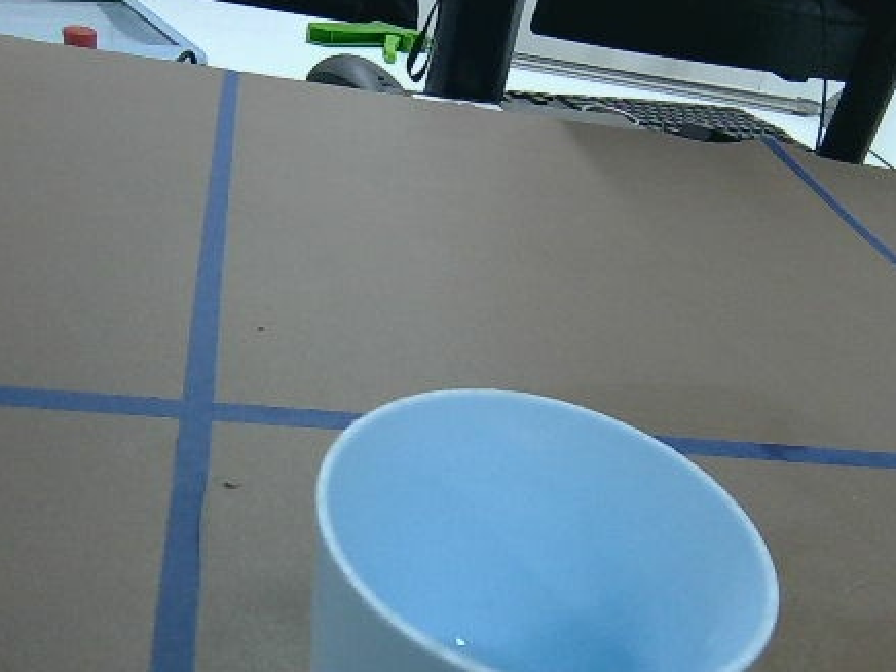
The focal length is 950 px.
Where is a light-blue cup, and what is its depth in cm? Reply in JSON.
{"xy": [543, 594], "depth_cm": 20.6}
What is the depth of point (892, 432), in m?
0.388
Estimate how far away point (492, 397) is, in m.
0.186
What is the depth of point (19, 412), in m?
0.294
